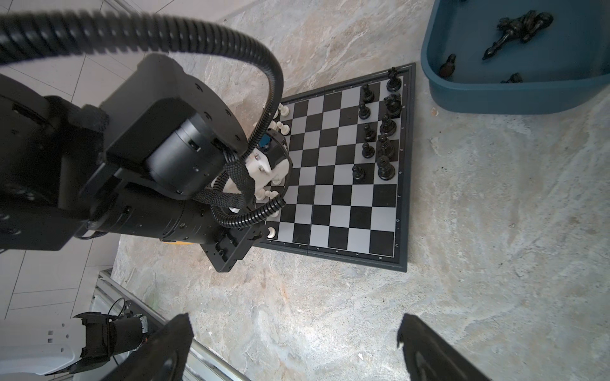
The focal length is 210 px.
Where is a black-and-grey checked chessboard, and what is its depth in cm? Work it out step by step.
Position in the image: (344, 217)
Edges: (331, 258), (339, 83)
Span in the image = √((339 − 331)² + (258 − 83)²) = 175 px
True span ≈ 24.7 cm
Distance = focal length × true span / span in the image = 210 × 24.7 / 175 = 29.6 cm
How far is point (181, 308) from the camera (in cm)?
45.5
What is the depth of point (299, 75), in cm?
40.6
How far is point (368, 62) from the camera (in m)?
0.34
